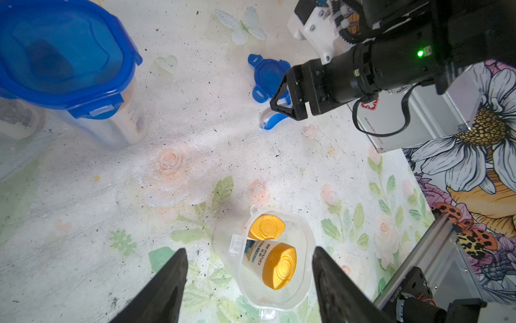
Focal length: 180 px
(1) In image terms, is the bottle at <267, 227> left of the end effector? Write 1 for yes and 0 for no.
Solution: 0
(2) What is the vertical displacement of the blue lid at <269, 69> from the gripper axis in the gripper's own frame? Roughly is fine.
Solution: 70 mm up
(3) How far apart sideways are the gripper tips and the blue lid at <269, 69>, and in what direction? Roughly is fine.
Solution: 37 mm right
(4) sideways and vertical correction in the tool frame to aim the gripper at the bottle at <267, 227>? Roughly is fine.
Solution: 15 mm right, then 51 mm down
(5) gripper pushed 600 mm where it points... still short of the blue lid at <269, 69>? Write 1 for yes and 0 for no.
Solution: 0
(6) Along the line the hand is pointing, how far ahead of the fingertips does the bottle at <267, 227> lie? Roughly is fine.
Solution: approximately 68 mm
